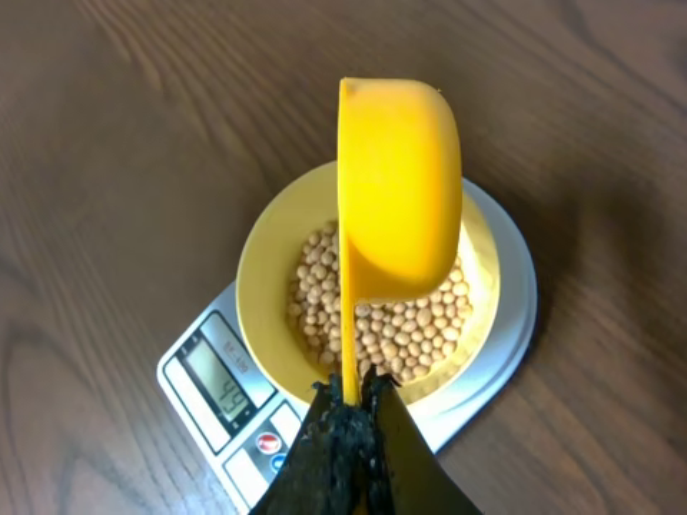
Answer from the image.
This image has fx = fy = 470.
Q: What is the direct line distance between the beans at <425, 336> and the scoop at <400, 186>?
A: approximately 0.141 m
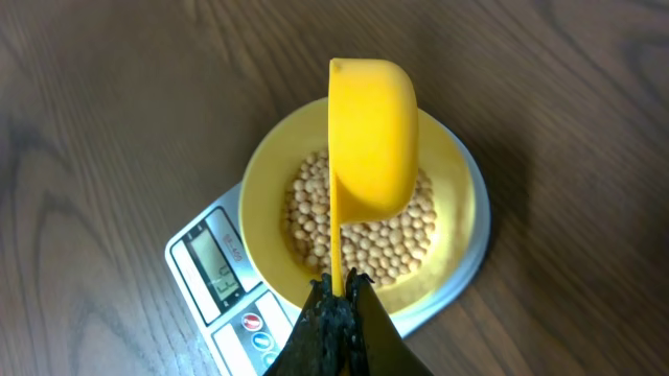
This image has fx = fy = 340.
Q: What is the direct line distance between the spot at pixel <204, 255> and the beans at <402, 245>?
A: approximately 0.145 m
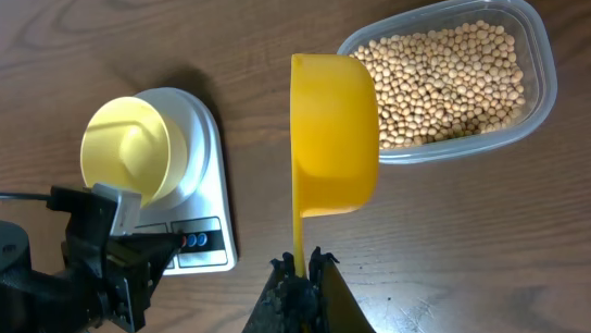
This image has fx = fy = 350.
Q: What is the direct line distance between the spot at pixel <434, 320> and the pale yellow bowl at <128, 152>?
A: approximately 0.372 m
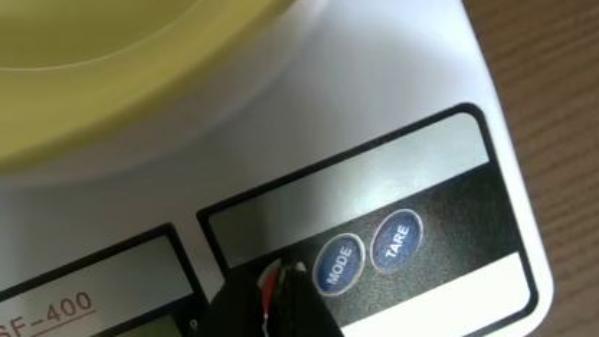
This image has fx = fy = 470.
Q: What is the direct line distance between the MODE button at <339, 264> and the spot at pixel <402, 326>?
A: approximately 0.022 m
